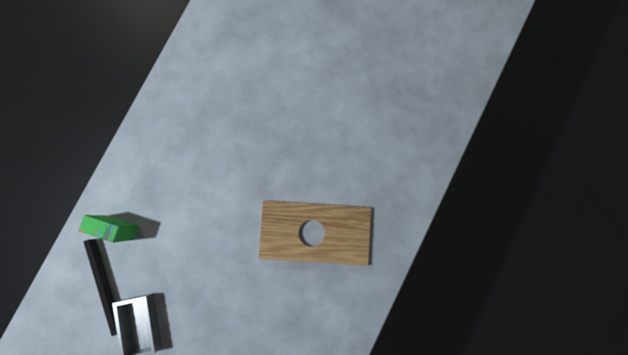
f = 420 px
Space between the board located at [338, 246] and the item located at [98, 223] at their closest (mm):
186
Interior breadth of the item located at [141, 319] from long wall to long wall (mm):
39
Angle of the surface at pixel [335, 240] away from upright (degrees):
90
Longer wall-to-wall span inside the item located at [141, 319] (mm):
71
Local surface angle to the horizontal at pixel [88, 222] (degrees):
0
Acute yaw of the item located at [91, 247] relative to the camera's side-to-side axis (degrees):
70
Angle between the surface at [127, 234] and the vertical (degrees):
0
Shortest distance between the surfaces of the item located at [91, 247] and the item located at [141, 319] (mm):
5
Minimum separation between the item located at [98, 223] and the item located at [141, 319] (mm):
83
